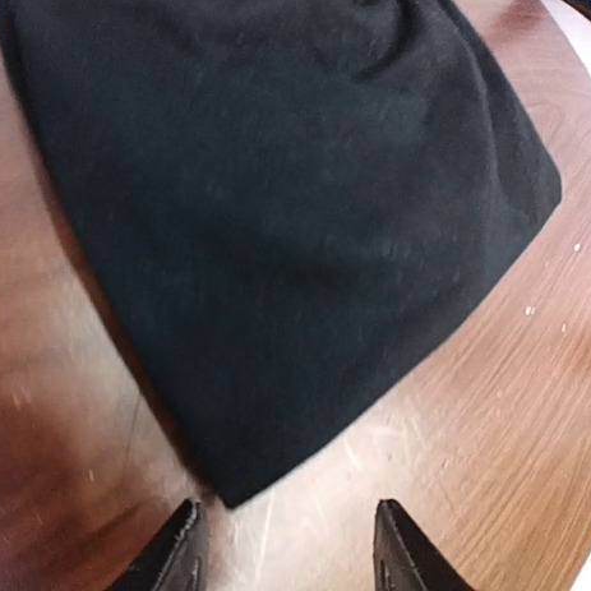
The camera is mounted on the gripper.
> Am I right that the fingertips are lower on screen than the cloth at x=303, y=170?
yes
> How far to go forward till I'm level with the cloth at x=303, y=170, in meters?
approx. 0.080 m
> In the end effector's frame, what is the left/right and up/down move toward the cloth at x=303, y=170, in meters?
0.004 m right and 0.068 m up
